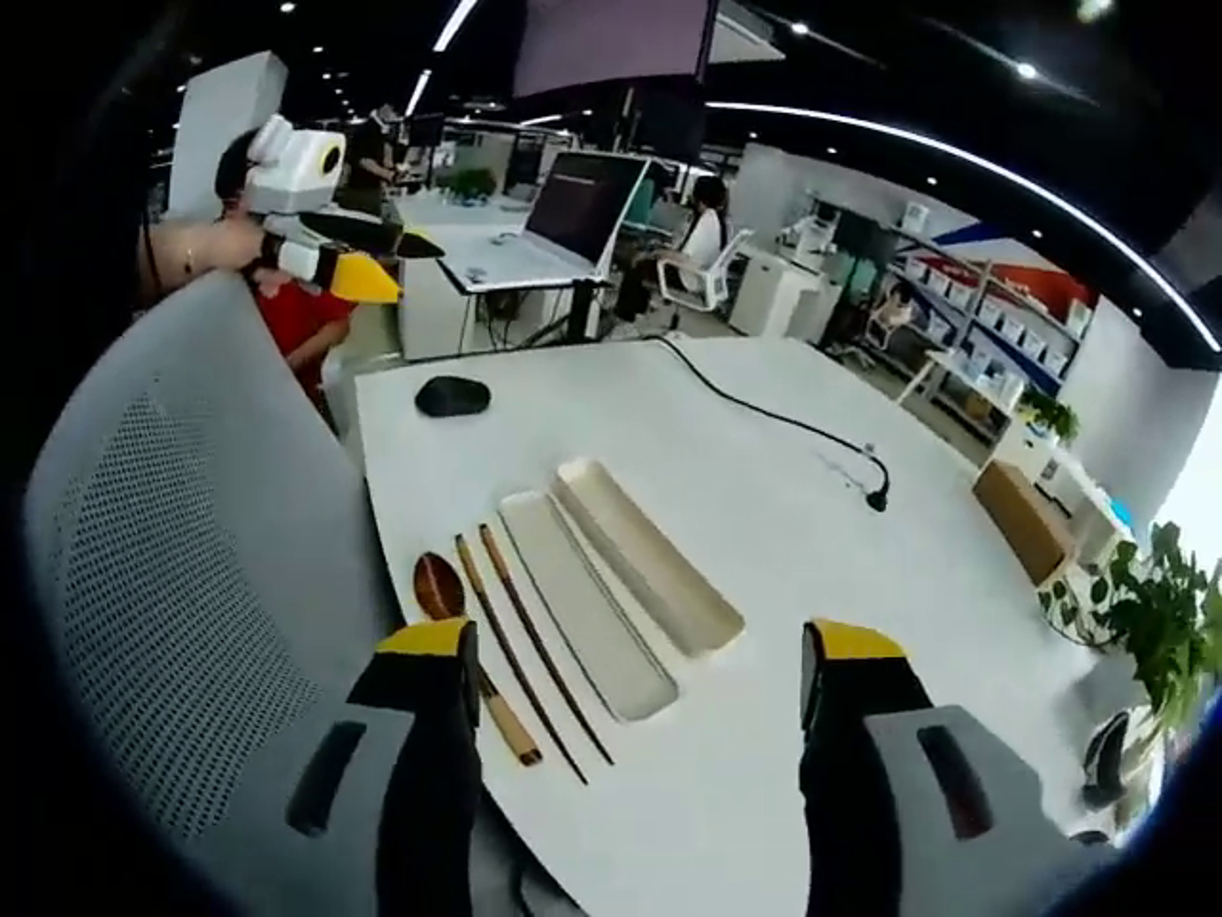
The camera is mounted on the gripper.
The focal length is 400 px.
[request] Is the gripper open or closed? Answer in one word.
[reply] Open
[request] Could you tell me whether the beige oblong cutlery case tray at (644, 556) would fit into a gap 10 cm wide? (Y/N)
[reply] Y.
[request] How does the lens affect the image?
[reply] The wide fisheye lens bends straight lines and darkens the corners.
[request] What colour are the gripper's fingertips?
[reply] Yellow and black
